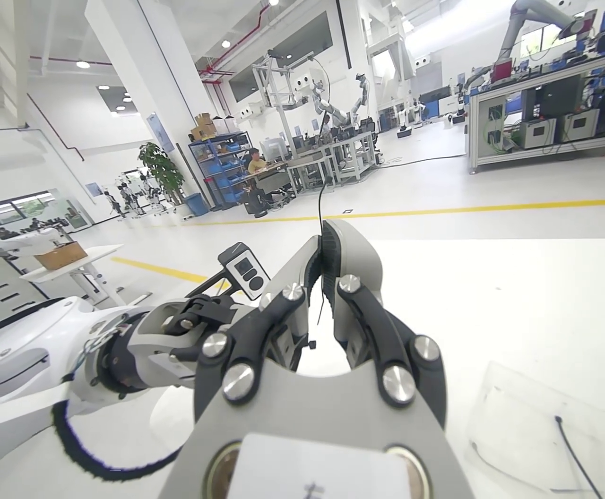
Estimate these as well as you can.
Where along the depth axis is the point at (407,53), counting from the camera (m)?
approximately 5.008 meters
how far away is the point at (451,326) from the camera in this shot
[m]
approximately 0.348 meters
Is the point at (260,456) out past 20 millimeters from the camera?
yes
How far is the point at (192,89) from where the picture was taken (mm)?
approximately 4294 millimeters
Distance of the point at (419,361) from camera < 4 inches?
yes
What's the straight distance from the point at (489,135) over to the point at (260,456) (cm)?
approximately 356.1 centimeters
